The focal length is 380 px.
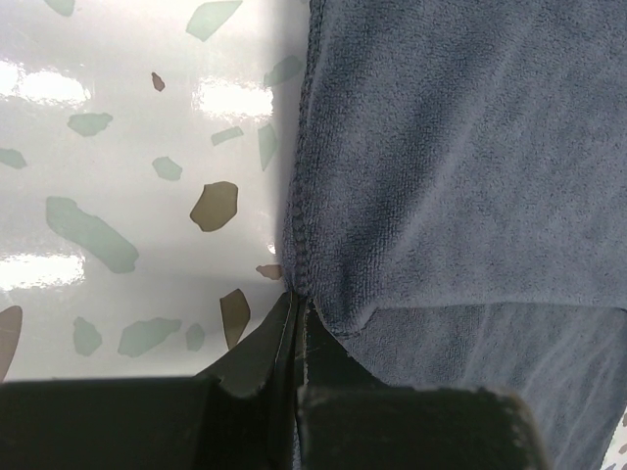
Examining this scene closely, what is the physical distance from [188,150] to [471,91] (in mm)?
110

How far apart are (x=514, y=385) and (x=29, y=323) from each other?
9.65 inches

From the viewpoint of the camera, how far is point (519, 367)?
0.227 metres

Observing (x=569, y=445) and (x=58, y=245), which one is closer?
(x=58, y=245)

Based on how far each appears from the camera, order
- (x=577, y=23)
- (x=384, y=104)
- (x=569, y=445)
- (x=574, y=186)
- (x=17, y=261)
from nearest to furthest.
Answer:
(x=17, y=261) → (x=384, y=104) → (x=577, y=23) → (x=574, y=186) → (x=569, y=445)

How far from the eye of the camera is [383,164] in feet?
0.480

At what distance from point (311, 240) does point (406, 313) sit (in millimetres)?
64

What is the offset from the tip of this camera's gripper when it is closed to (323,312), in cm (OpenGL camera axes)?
(1.0, -0.6, -0.8)

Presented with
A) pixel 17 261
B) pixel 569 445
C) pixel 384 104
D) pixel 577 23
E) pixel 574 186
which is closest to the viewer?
pixel 17 261

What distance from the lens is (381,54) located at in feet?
0.438

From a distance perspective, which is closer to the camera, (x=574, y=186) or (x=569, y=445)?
(x=574, y=186)

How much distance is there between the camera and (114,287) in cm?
12.6

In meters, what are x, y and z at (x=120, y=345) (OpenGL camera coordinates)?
(-0.070, -0.038, -0.133)

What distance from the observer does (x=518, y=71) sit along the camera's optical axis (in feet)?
0.517

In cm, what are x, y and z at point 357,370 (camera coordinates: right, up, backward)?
(0.8, -2.7, -7.7)

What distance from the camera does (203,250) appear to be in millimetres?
134

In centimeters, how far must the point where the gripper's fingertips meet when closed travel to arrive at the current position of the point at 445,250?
7.0

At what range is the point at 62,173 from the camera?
0.363 feet

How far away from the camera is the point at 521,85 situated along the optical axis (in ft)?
0.526

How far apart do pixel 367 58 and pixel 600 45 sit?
0.386 ft

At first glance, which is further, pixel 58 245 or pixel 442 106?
pixel 442 106

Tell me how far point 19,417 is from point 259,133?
0.361ft

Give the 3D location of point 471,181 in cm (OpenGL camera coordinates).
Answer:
(6.6, 2.5, -16.5)

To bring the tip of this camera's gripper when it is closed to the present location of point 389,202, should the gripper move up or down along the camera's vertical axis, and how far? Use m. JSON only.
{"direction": "up", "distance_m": 0.038}

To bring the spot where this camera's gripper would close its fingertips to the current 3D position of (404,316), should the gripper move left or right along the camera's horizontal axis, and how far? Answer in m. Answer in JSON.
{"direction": "right", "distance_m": 0.047}

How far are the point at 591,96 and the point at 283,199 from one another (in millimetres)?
155

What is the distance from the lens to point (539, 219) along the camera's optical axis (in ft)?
0.618
